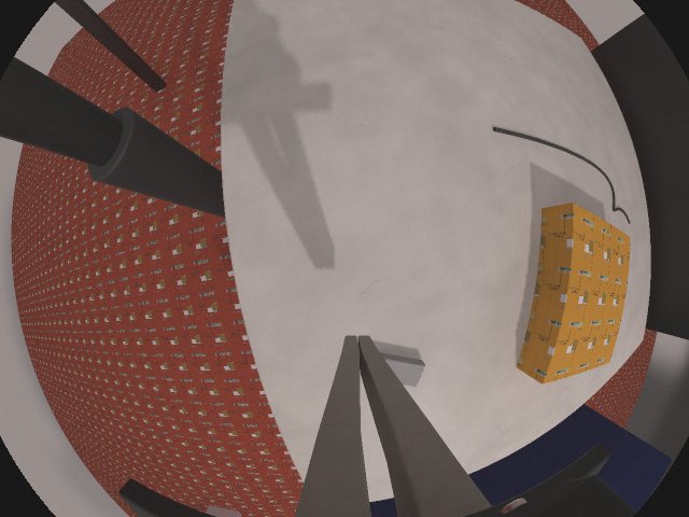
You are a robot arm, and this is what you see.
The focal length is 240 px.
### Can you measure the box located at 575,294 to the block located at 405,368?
The distance is about 17.7 cm.

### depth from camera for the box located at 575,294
I'd say 14.9 cm.

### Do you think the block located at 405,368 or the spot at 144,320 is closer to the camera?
The closer one is the block located at 405,368.

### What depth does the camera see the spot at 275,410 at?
That's 18.7 cm.

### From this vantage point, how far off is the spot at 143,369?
Roughly 98.6 cm from the viewpoint.

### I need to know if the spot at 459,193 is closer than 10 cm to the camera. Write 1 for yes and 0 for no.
0

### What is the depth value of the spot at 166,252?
I'd estimate 97.5 cm.

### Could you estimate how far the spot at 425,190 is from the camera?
18.6 cm.

